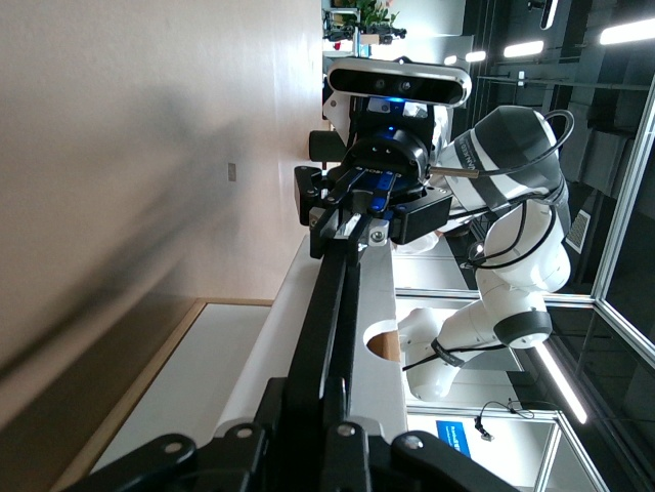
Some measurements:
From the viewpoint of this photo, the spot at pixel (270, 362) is 19.4cm away.
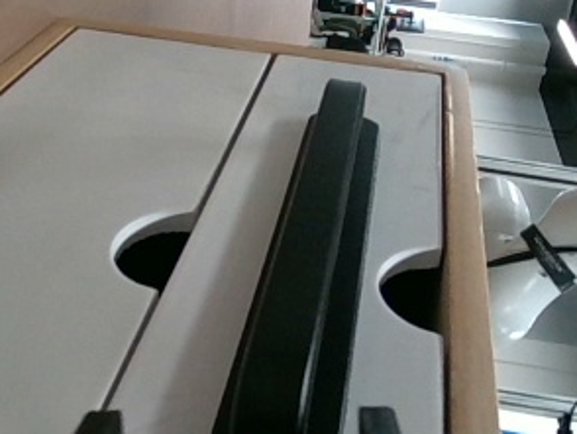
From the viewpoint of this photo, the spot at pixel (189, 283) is 22.4cm away.
